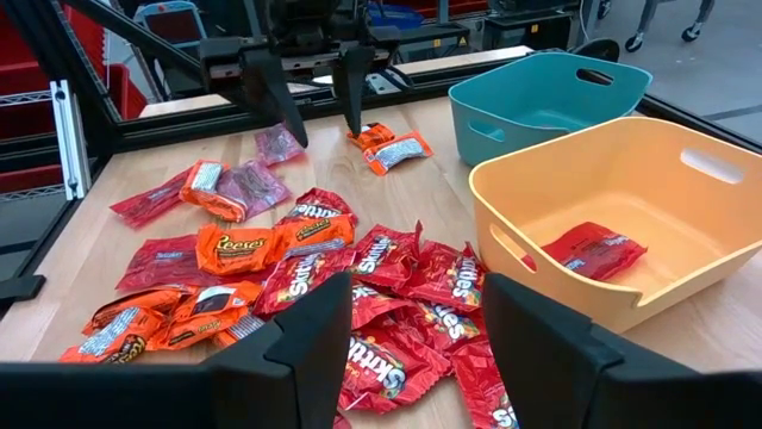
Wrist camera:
I'm curious how wide the orange candy packet at column 231, row 249 is. I'd put it at 60 mm.
what depth is the blue bin at column 530, row 101 at Around 522 mm.
depth check: the orange bin at column 636, row 174 vs the pink packet at column 279, row 148, which is farther I think the pink packet.
Camera-to-orange candy packet at column 231, row 249 range? About 343 mm.
